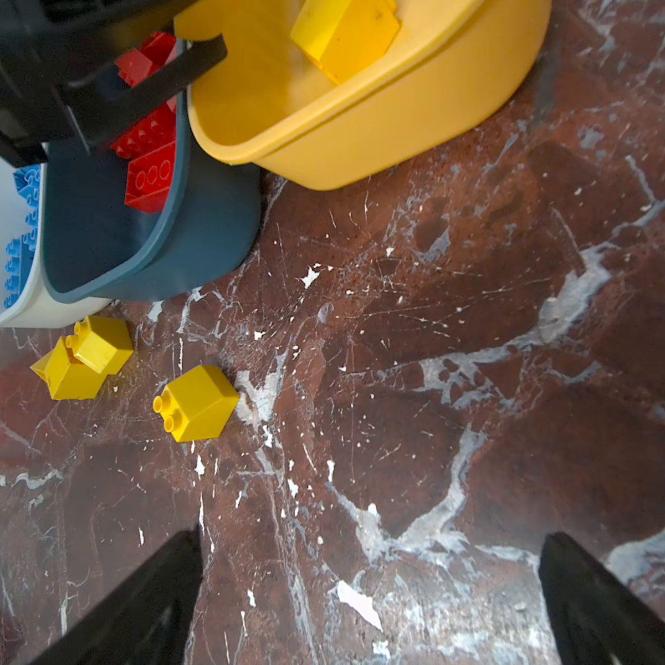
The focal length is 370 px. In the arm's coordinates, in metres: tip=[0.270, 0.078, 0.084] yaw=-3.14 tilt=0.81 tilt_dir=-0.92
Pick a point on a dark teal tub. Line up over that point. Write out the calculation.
Dark teal tub: pixel (170, 248)
Where the gripper would land: (463, 487)
Gap right in the picture ≈ -0.129 m
Gap up in the picture ≈ 0.104 m
Picture right, in the arm's axes = (cos(yaw), sin(yaw)) = (cos(-3.14), sin(-3.14)) = (-1.000, -0.002)
Picture up, in the arm's axes = (-sin(yaw), cos(yaw)) = (0.002, -1.000)
Move = gap right × picture right + gap up × picture up = -0.129 × (-1.000, -0.002) + 0.104 × (0.002, -1.000) = (0.129, -0.104) m
Target = tip + move = (0.270, 0.078) + (0.129, -0.104) = (0.399, -0.026) m
Distance to move = √(0.129² + (-0.104)²) = 0.166 m
Lined up before the move (within 0.02 m)? 0.166 ≥ 0.02, so no
